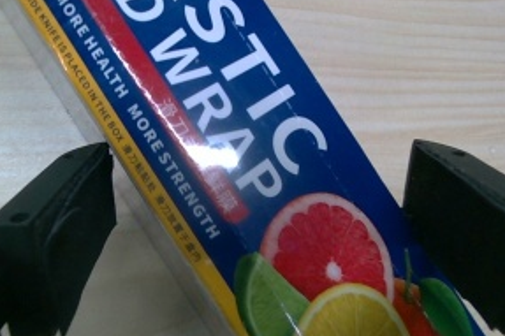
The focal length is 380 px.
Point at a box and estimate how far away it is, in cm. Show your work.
Position in the image: (178, 64)
Opposite edges: (141, 193), (315, 79)
Size in the image = √((315 − 141)² + (193 − 79)²) = 208 px
True size ≈ 4.8 cm
Distance from the camera = focal length × true size ÷ size in the image = 380 × 4.8 ÷ 208 = 8.8 cm
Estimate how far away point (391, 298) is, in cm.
8.4
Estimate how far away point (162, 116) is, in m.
0.085
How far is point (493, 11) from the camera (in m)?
0.192
